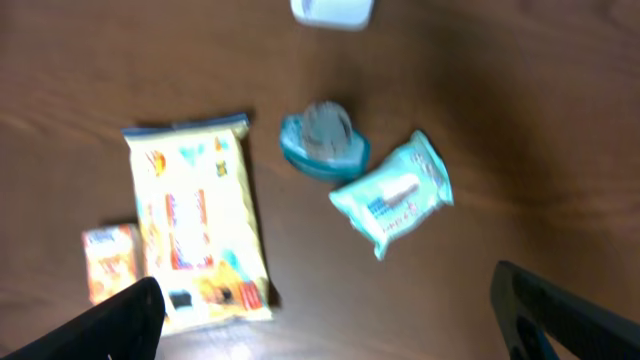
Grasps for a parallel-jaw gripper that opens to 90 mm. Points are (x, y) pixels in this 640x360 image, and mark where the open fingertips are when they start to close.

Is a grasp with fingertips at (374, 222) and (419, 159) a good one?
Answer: No

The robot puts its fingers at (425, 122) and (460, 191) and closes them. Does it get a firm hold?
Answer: No

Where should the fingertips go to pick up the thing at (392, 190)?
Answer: [[376, 157], [418, 224]]

